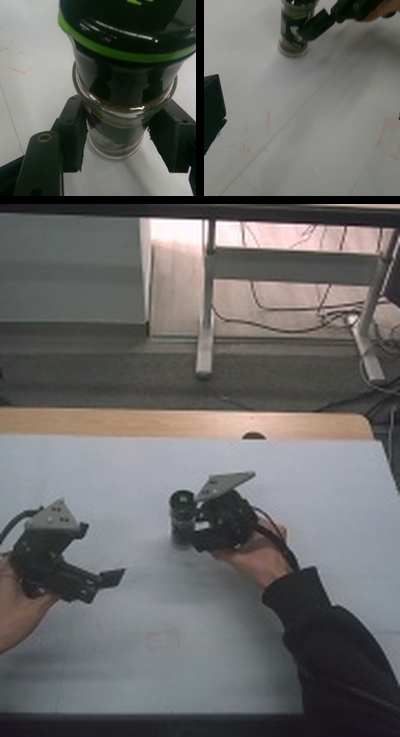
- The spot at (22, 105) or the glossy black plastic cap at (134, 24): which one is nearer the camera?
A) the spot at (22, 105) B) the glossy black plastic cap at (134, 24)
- B
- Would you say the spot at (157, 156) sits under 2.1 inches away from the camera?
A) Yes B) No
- B
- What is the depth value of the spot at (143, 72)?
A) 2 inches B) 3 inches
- A
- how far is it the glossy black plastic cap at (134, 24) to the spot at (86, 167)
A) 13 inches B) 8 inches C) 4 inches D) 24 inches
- C
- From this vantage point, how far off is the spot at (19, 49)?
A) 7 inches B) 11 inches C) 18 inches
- A
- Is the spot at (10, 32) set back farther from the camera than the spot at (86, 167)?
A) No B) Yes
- B
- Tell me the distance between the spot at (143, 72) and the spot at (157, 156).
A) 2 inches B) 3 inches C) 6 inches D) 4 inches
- D
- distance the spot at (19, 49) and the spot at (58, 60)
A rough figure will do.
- 2 inches
